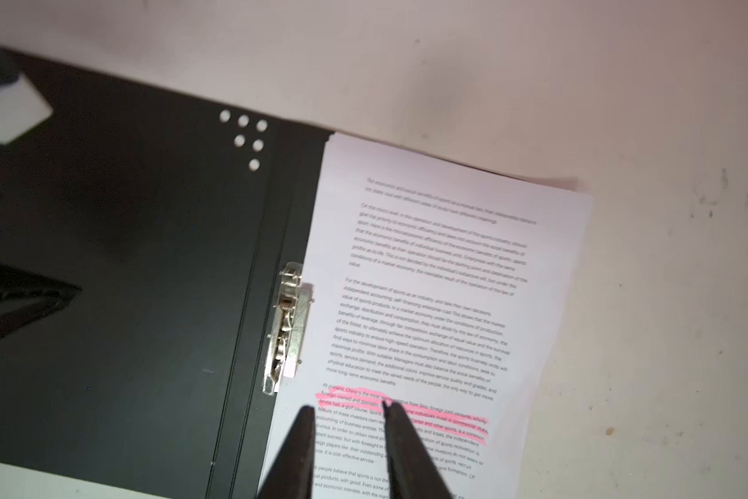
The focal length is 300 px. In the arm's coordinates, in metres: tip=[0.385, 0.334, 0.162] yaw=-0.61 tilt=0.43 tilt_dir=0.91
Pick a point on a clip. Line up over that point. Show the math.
Clip: at (287, 325)
Going straight down, the gripper lands at: (341, 306)
Offset right in the picture ~ -0.044 m
Offset up in the picture ~ -0.015 m
Picture right, in the arm's axes = (cos(yaw), sin(yaw)) = (cos(-0.61), sin(-0.61)) = (0.820, -0.573)
Picture up, in the arm's axes = (-sin(yaw), cos(yaw)) = (0.573, 0.820)
Move = offset right * picture right + offset up * picture up = -0.044 * (0.820, -0.573) + (-0.015) * (0.573, 0.820) = (-0.045, 0.013) m
Goal = tip + move = (0.385, 0.334) + (-0.045, 0.013) = (0.340, 0.347) m
Length of the move = sqrt((-0.045)**2 + 0.013**2) = 0.047 m
Lined up before moving (within 0.02 m)? 0.047 >= 0.02, so no
